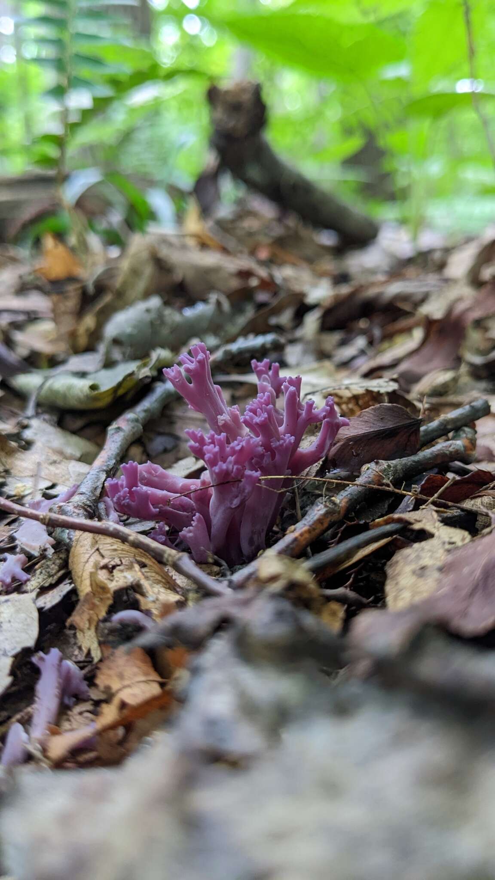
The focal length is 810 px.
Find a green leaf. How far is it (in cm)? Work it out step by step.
Pixel: (317, 41)
Edge pixels: (209, 19), (401, 57)
Apparent span = sqrt((401 - 209)^2 + (57 - 19)^2) = 196 px
True span ≈ 14.0 cm
Distance = focal length * true span / apparent span = 810 * 14.0 / 196 = 57.9 cm
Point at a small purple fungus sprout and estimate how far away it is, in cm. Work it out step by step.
Pixel: (229, 464)
Edge pixels: (157, 539), (299, 376)
Apparent span = sqrt((299 - 157)^2 + (539 - 376)^2) = 216 px
True span ≈ 6.4 cm
Distance = focal length * true span / apparent span = 810 * 6.4 / 216 = 24.0 cm
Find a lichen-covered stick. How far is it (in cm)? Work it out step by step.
Pixel: (360, 495)
Edge pixels: (230, 581), (485, 401)
Apparent span = sqrt((485 - 230)^2 + (581 - 401)^2) = 312 px
True span ≈ 9.0 cm
Distance = focal length * true span / apparent span = 810 * 9.0 / 312 = 23.4 cm
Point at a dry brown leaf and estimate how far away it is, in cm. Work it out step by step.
Pixel: (111, 576)
Edge pixels: (78, 593), (165, 569)
Apparent span = sqrt((165 - 78)^2 + (593 - 569)^2) = 90 px
True span ≈ 2.4 cm
Distance = focal length * true span / apparent span = 810 * 2.4 / 90 = 21.6 cm
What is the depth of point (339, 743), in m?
0.149
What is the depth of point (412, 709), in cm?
15.0
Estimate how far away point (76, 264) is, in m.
0.548
